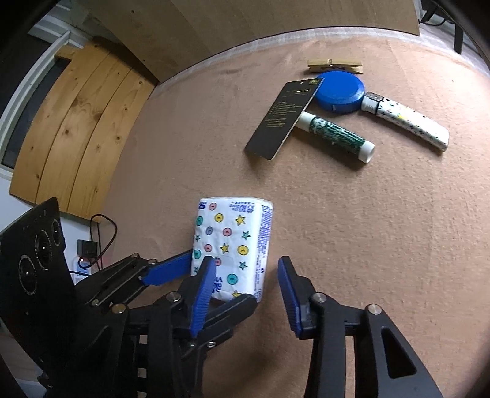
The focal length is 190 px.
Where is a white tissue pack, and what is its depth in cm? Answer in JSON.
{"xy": [235, 236], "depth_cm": 12.2}
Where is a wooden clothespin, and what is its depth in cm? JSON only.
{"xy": [335, 66], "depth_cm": 13.3}
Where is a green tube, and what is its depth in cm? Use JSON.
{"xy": [336, 136], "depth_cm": 11.8}
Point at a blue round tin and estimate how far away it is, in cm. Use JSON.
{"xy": [339, 91], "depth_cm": 12.2}
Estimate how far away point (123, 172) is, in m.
0.312
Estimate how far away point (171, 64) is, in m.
0.303
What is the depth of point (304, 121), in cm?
13.2
